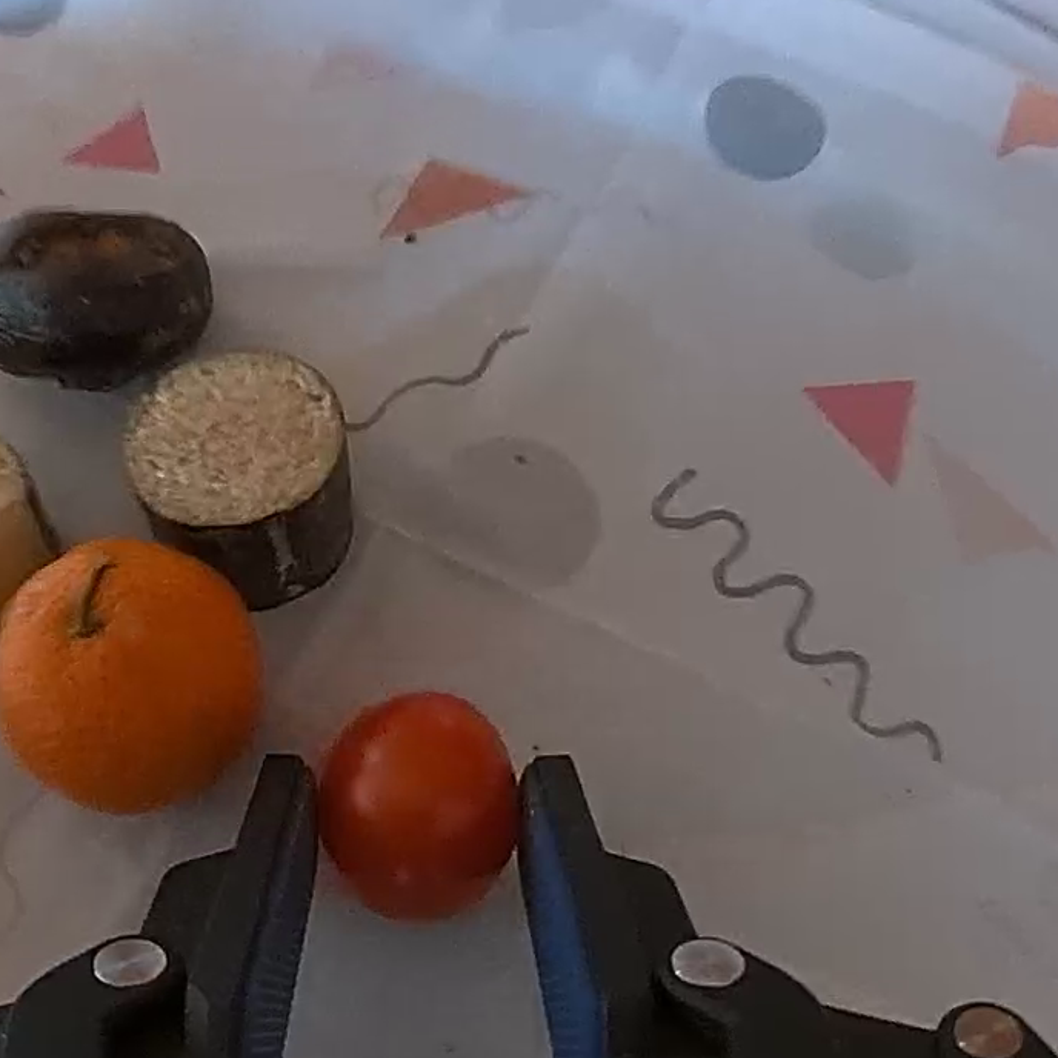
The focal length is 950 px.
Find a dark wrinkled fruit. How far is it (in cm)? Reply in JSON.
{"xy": [80, 300], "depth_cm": 15.4}
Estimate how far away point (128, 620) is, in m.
0.118
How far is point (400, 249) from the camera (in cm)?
19.6
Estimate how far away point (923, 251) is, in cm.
19.6
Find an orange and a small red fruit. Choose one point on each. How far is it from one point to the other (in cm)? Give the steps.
Orange: at (123, 662), depth ≈ 11.5 cm
Small red fruit: at (414, 800), depth ≈ 11.1 cm
Difference across the image ≈ 4.0 cm
Depth difference = 11.5 - 11.1 = 0.4 cm
Straight-line distance = sqrt(difference across the image^2 + depth difference^2) = sqrt(4.0^2 + 0.4^2) = 4.0 cm
